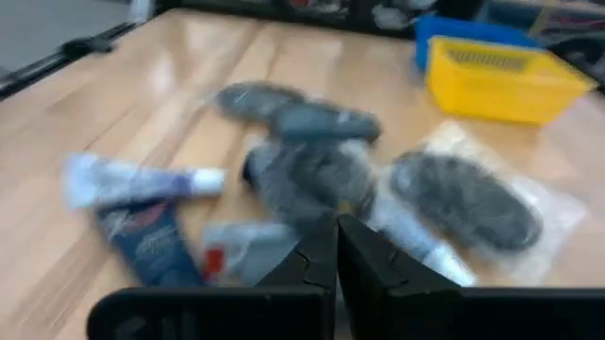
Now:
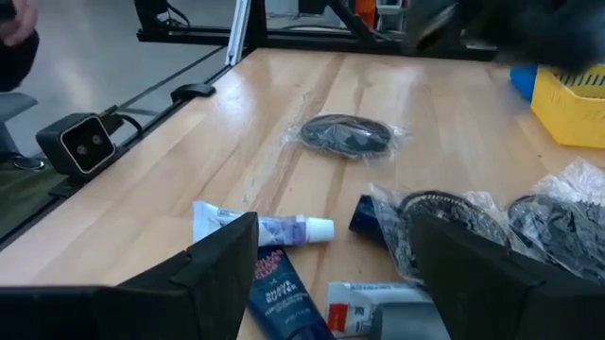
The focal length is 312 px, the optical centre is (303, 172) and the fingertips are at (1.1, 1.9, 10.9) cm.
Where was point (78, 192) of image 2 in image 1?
out of view
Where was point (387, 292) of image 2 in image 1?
[260, 235]
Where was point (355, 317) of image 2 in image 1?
[232, 259]
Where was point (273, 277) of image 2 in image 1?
[150, 228]
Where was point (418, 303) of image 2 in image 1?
[282, 243]
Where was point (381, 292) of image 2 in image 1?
[255, 235]
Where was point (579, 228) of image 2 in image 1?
[441, 175]
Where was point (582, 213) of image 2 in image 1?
[446, 165]
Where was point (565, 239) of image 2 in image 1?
[432, 184]
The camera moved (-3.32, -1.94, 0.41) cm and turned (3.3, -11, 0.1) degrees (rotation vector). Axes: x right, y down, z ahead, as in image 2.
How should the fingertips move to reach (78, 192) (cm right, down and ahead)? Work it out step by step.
Match in image 1: out of view, so can't triangulate
Estimated depth ~ 26.8 cm
Right of the camera ~ -19.5 cm
Down from the camera ~ 1.7 cm
From the fingertips = (right, down, depth) - fingertips = (-19.5, 1.7, 26.8) - (1.1, 1.9, 10.9) = (-20.6, -0.2, 15.9) cm
Between the fingers? no
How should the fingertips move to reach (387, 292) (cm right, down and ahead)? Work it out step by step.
Match in image 1: (260, 235)
Lens distortion: small
Corrected for the turn = (260, 235) rotated by (-3.3, 11, -0.1) degrees = (320, 253)
Shift in x = 320 - 387 = -67 px
Pixels from centre = 320 - 303 = 17 px
Depth = (focal length * move right - pixels from centre * move ahead) / shift = (312 * (-3.32) - 17 * 0.41) / (-67) = (-1035.84 - 6.97) / (-67) = -1042.81 / (-67) = 15.6 cm
Right of the camera = (x - centre x) * depth / focal length = (387 - 303) * 15.6 / 312 = 4.2 cm
Down from the camera = (y - centre y) * depth / focal length = (292 - 172) * 15.6 / 312 = 6.0 cm
From the fingertips = (right, down, depth) - fingertips = (4.2, 6.0, 15.6) - (1.1, 1.9, 10.9) = (3.1, 4.1, 4.7) cm
Between the fingers? no
